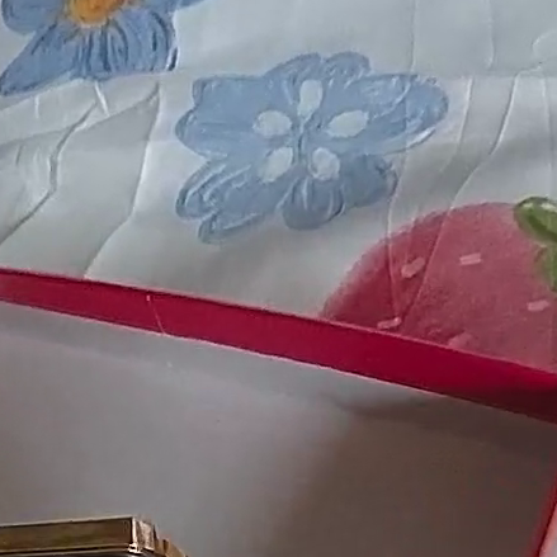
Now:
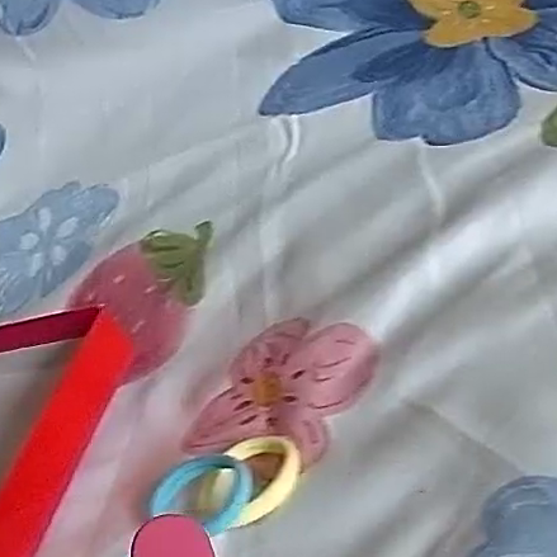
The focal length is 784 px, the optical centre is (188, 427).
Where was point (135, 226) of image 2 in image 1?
[486, 169]
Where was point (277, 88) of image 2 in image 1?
out of view
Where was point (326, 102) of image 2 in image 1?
out of view
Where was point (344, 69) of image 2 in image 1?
out of view
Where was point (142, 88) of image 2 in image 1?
out of view
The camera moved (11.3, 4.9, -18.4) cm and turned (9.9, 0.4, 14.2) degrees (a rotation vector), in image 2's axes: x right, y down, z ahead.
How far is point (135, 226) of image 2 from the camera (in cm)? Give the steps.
Same point in image 1: (486, 169)
Lens distortion: too large to triangulate
Estimated depth ≈ 44.0 cm
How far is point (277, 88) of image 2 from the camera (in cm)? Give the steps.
Same point in image 1: out of view, so can't triangulate
Estimated depth ≈ 45.9 cm
